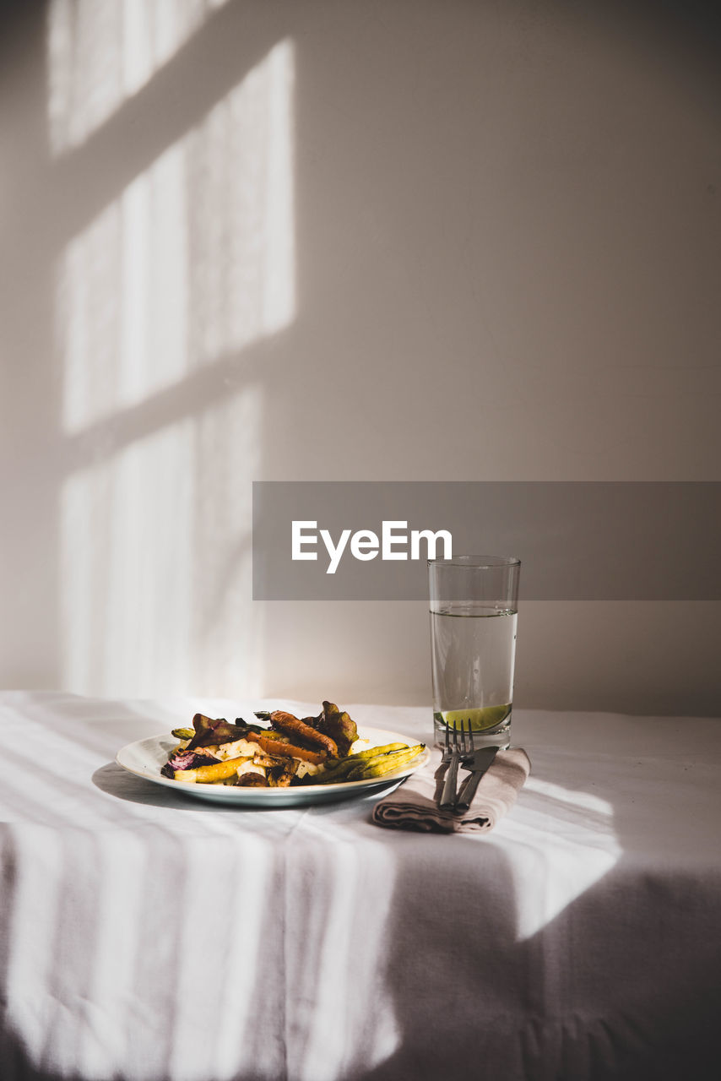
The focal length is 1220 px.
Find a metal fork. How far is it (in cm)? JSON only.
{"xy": [454, 761], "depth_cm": 98.1}
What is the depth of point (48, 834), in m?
0.909
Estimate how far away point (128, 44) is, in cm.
150.7
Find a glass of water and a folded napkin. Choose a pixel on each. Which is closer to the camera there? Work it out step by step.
Glass of water: at (474, 644), depth ≈ 110.1 cm
Folded napkin: at (429, 790), depth ≈ 95.5 cm
Depths: 95.5 < 110.1
Closer: folded napkin
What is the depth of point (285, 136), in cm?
146.8
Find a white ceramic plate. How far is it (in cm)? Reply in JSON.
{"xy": [262, 798], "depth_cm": 93.3}
